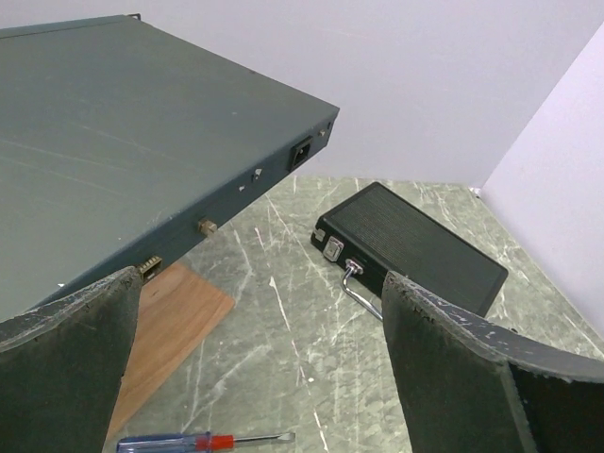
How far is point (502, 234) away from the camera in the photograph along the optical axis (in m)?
0.95

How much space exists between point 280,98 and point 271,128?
0.07 metres

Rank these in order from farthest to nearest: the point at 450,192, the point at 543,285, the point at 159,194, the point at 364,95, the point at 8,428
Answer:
1. the point at 450,192
2. the point at 543,285
3. the point at 364,95
4. the point at 159,194
5. the point at 8,428

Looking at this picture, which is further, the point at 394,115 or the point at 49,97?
the point at 394,115

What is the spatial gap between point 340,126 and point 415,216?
0.23 m

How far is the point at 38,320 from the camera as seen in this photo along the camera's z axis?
0.09 meters

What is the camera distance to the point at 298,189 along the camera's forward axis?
84.4cm

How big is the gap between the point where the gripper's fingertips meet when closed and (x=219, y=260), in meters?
0.51

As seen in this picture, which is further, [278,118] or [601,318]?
[601,318]

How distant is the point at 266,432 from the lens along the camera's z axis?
47.0 centimetres

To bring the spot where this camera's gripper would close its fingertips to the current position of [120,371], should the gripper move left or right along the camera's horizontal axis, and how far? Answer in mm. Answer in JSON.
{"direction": "left", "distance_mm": 43}

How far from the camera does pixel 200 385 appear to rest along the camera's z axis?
48.6cm

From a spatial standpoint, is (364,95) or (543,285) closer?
(364,95)

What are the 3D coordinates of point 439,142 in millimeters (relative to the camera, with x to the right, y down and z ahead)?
(309, -191, 940)

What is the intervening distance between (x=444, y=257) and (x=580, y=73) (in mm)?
519

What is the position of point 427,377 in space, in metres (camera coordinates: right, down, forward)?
(0.032, 0.038, 0.105)

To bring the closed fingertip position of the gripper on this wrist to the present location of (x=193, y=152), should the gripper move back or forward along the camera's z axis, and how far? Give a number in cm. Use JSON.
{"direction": "forward", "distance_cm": 12.8}

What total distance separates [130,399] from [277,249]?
13.18 inches

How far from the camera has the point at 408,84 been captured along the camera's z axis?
0.81m

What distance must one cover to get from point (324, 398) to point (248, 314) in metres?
0.15

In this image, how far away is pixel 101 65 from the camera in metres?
0.34

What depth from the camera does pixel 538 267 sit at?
0.89m

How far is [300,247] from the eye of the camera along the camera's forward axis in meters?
0.72

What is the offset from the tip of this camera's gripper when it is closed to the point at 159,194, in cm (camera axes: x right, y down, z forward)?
(-6.9, -3.7, 8.7)

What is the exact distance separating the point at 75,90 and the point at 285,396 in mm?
410

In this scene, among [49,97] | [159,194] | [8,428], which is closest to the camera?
[8,428]

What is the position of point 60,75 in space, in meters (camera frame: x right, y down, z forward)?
(-0.190, -0.119, 0.307)
